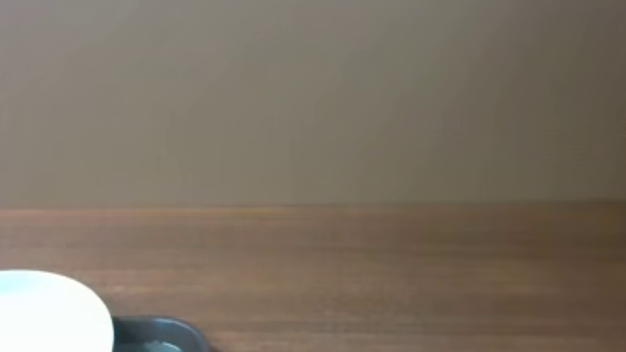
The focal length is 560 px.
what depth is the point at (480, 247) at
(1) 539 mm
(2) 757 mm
(1) 539 mm

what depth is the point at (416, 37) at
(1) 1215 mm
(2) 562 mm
(2) 562 mm

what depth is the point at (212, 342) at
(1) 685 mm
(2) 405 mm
(2) 405 mm

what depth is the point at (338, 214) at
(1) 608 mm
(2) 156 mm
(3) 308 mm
(1) 608 mm

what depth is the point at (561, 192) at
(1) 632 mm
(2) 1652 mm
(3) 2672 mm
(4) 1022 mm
(1) 632 mm

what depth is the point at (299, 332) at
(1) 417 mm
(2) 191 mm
(1) 417 mm

